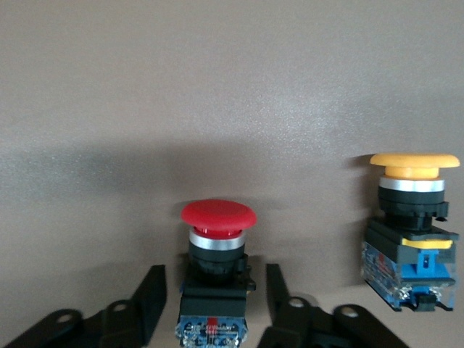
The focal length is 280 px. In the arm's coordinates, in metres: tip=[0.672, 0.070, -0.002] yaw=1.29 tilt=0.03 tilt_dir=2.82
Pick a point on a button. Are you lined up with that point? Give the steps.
Button: pixel (216, 272)
Going straight down, the gripper lands at: (215, 277)
Offset right in the image ≈ 0.002 m
Offset up in the image ≈ 0.012 m
Image right, in the arm's axes = (cos(yaw), sin(yaw)) = (cos(1.29), sin(1.29)) = (0.277, 0.961)
Image up, in the arm's axes = (-sin(yaw), cos(yaw)) = (-0.961, 0.277)
Move = offset right × image right + offset up × image up = 0.002 × (0.277, 0.961) + 0.012 × (-0.961, 0.277) = (-0.011, 0.005) m
Target = tip + move = (0.672, 0.070) + (-0.011, 0.005) = (0.661, 0.075) m
Distance to move = √((-0.011)² + 0.005²) = 0.012 m
Lined up (within 0.02 m)? 0.012 < 0.02, so yes
